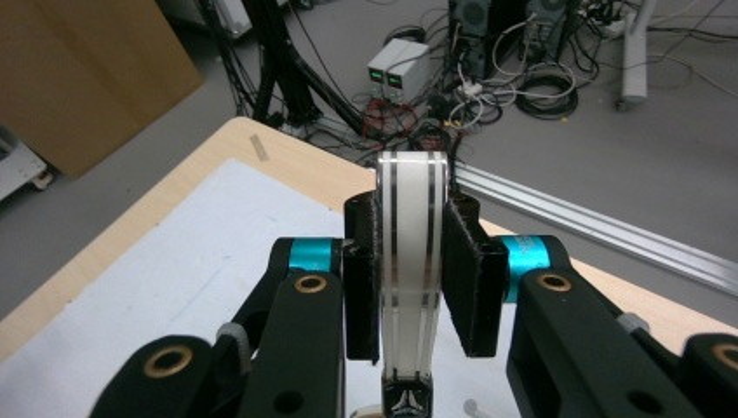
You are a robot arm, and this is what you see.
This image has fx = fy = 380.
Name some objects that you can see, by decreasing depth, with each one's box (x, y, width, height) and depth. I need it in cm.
brown cardboard box: [0, 0, 202, 176], 145.9 cm
black speaker: [522, 0, 59, 63], 142.7 cm
aluminum profile rail: [456, 164, 282, 132], 93.9 cm
white paper sheet: [0, 160, 519, 258], 43.7 cm

